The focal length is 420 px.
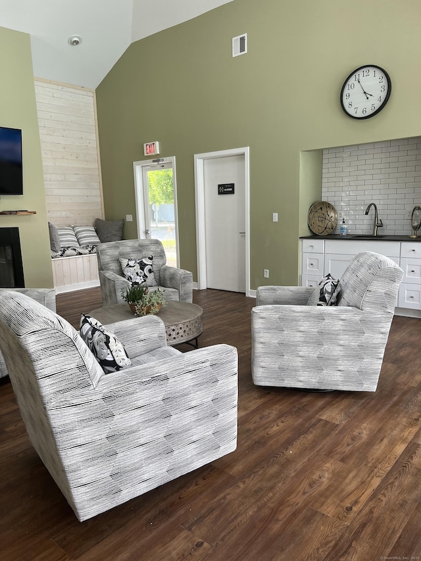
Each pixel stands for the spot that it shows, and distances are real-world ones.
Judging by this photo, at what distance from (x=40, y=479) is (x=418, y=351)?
3.13m

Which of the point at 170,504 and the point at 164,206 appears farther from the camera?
the point at 164,206

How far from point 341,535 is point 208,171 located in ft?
17.5

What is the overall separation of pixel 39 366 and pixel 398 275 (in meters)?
2.14

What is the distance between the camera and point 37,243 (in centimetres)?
562

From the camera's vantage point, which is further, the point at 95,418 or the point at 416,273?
the point at 416,273

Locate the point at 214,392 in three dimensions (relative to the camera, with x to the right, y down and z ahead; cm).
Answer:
(2, 51, 192)

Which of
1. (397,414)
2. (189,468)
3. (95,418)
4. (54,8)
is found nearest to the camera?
(95,418)

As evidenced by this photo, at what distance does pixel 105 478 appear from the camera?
1.69 metres

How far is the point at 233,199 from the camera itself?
239 inches

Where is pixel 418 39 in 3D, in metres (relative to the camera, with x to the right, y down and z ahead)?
(2.07, -2.39, 4.15)

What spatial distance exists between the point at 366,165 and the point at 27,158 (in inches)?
169

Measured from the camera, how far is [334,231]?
18.2 ft

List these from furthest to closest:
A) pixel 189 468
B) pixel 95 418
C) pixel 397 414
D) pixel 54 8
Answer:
pixel 54 8 → pixel 397 414 → pixel 189 468 → pixel 95 418

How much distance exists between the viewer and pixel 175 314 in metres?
3.48

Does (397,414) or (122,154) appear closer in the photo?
(397,414)

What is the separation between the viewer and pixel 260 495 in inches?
75.7

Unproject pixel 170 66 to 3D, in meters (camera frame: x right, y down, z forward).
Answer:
(-0.61, -3.22, 6.29)

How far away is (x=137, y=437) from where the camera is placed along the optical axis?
5.70 feet

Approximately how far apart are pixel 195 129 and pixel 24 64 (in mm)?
2361

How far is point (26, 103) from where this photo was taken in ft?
17.6

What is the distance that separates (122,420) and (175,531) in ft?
1.69

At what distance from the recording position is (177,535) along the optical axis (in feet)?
5.60
